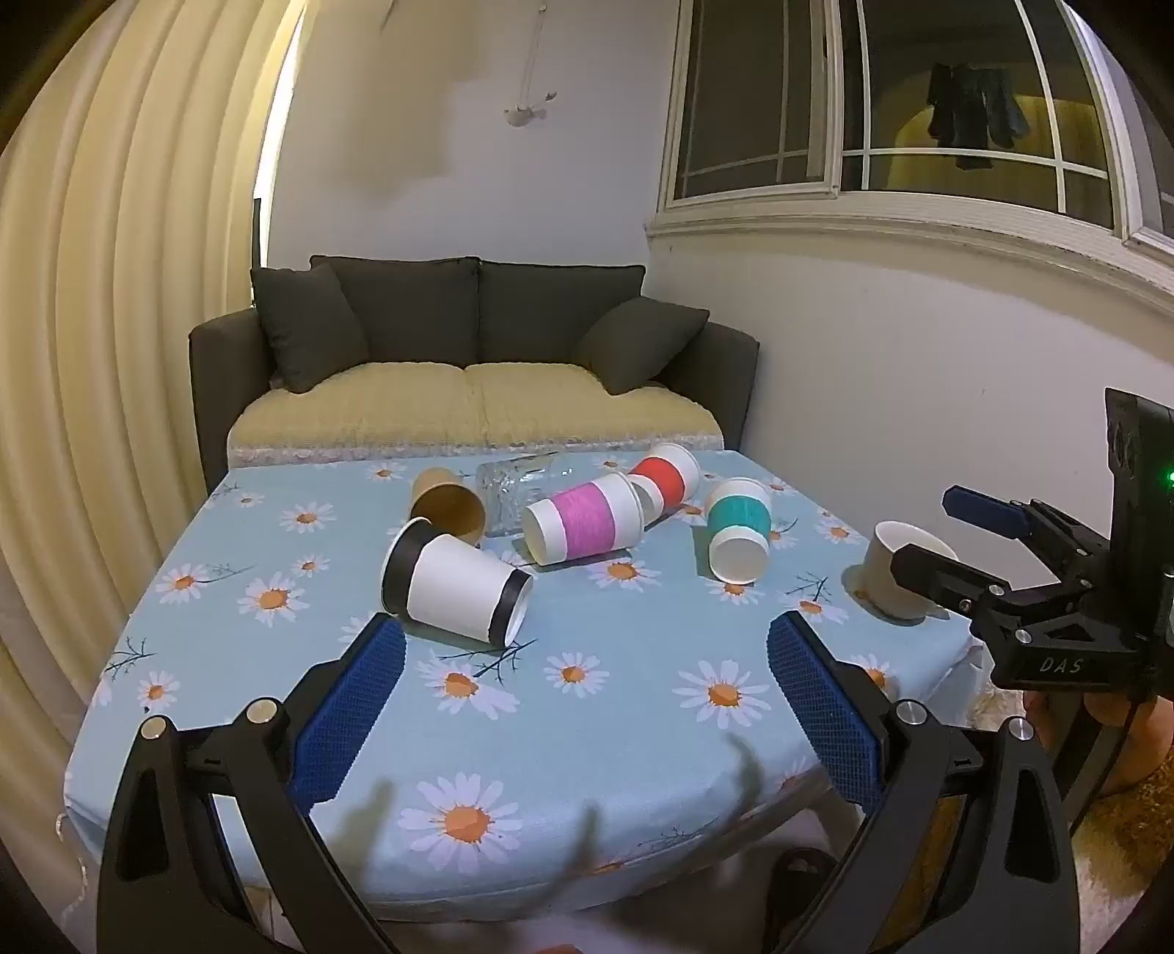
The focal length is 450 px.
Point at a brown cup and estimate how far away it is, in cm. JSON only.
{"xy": [442, 498], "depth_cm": 39.9}
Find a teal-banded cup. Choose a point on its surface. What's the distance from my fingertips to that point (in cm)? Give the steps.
Where the fingertips would meet: pixel (589, 609), depth: about 13.1 cm
Teal-banded cup: pixel (739, 501), depth: about 41.6 cm
Ahead = object depth - fingertip depth = 41.6 - 13.1 = 28.5 cm
Right of the fingertips: about 14.3 cm
Down from the fingertips: about -2.5 cm
Total distance = sqrt(ahead^2 + right^2 + down^2) = sqrt(28.5^2 + 14.3^2 + (-2.5)^2) = 32.0 cm
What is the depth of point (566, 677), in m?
0.284
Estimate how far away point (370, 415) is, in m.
0.848
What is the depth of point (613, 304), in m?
1.357
